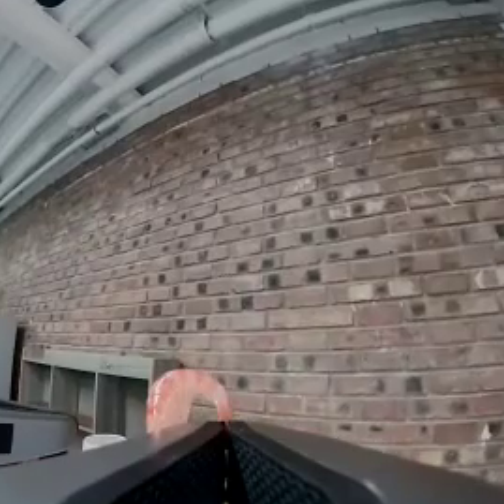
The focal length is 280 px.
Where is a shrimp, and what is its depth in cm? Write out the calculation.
Pixel: (169, 407)
Opposite edges: (148, 404), (226, 392)
Apparent size = sqrt((226 - 148)^2 + (404 - 392)^2) = 79 px
True size: about 3.5 cm
Depth = focal length * true size / apparent size = 280 * 3.5 / 79 = 12.4 cm
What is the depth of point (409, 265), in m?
0.634
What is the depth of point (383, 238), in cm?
67.9
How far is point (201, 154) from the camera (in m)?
1.080
